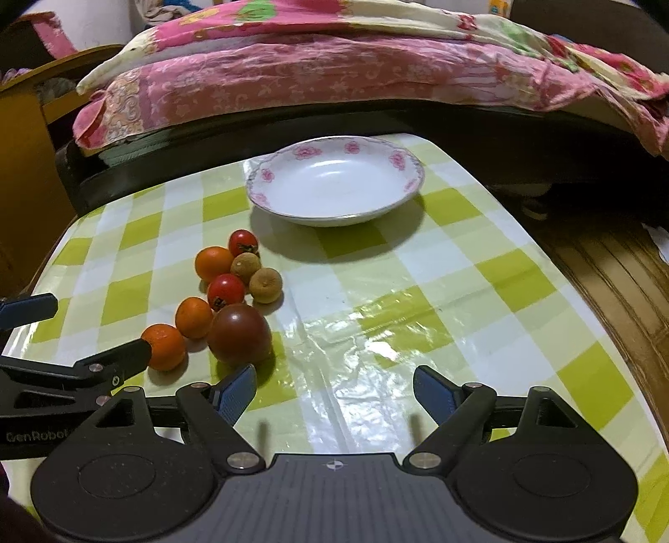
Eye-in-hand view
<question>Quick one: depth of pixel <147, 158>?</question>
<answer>35.4 cm</answer>
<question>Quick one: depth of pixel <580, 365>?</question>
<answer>16.8 cm</answer>
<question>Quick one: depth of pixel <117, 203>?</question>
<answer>35.6 cm</answer>
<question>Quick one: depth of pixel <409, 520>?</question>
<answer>3.8 cm</answer>
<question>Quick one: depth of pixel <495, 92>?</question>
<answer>37.9 cm</answer>
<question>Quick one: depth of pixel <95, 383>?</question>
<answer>9.7 cm</answer>
